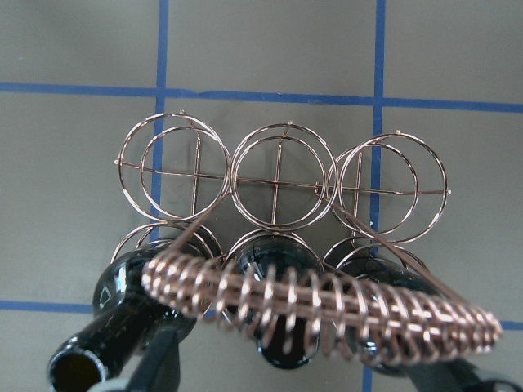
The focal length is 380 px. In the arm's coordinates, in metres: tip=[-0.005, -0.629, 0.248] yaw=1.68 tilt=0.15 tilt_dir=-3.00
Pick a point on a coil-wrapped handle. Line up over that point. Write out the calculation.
Coil-wrapped handle: at (328, 314)
Going straight down, the gripper lands at: (277, 261)
Offset right in the image ≈ 0.005 m
Offset up in the image ≈ 0.026 m (measured parallel to the ground, though from here the point appears below the landing spot)
Image right, in the arm's axes = (cos(yaw), sin(yaw)) = (cos(1.68), sin(1.68)) = (-0.109, 0.994)
Image up, in the arm's axes = (-sin(yaw), cos(yaw)) = (-0.994, -0.109)
Move = offset right * image right + offset up * image up = 0.005 * (-0.109, 0.994) + 0.026 * (-0.994, -0.109) = (-0.026, 0.002) m
Target = tip + move = (-0.005, -0.629) + (-0.026, 0.002) = (-0.031, -0.627) m
Distance to move = sqrt((-0.026)^2 + 0.002^2) = 0.026 m
Lined up before moving (within 0.02 m)? 0.026 >= 0.02, so no
